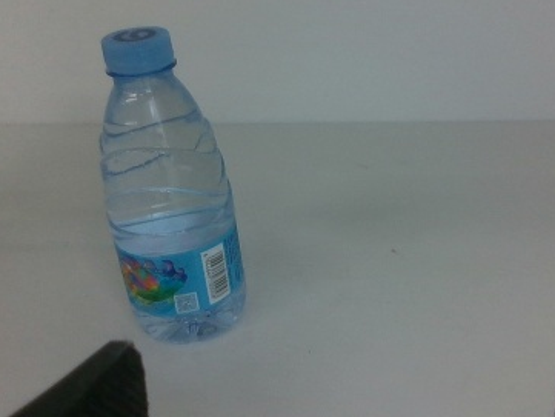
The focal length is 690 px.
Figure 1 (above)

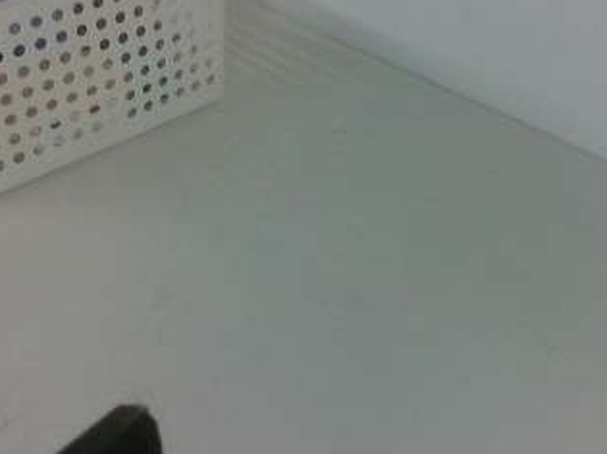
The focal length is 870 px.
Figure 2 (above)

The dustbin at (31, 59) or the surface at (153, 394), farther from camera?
the dustbin at (31, 59)
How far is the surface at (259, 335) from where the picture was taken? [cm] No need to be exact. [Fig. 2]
about 54 cm
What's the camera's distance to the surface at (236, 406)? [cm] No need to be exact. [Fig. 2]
about 50 cm
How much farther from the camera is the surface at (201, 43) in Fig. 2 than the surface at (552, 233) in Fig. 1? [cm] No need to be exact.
24 cm
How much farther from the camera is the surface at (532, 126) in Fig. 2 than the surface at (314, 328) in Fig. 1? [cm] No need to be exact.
34 cm
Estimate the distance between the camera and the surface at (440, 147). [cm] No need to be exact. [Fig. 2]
about 70 cm
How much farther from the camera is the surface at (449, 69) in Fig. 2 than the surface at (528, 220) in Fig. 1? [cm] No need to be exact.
30 cm
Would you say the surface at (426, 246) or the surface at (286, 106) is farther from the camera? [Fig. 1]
the surface at (286, 106)
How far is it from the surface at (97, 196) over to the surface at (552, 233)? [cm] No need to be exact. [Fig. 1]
about 34 cm
